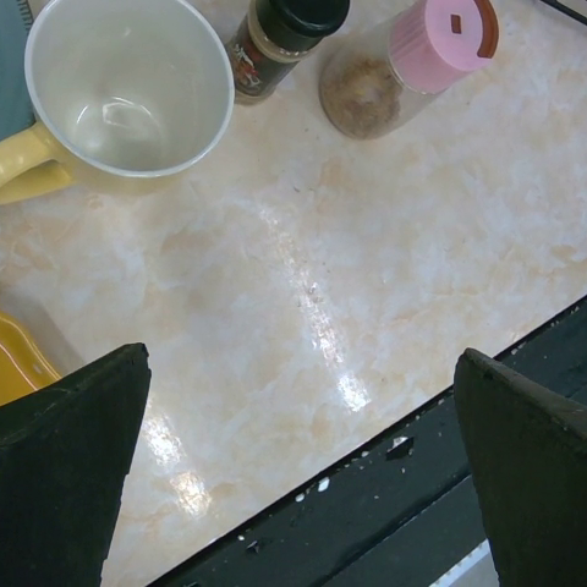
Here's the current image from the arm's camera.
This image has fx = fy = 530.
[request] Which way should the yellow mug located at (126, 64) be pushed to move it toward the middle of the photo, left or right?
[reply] Right.
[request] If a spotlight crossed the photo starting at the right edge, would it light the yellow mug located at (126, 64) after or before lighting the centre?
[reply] After.
